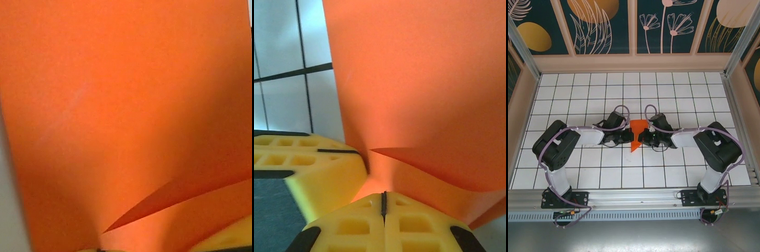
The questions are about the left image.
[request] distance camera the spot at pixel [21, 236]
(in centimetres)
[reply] Looks like 8.1 cm.
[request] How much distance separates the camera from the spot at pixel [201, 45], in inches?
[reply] It's about 4.5 in away.
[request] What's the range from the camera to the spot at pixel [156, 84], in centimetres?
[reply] It's roughly 10.4 cm from the lens.
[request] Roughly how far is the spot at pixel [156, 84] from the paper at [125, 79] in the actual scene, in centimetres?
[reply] roughly 1.1 cm
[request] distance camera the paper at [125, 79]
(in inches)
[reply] That's 3.8 in.
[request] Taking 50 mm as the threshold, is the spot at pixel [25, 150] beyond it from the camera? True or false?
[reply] True
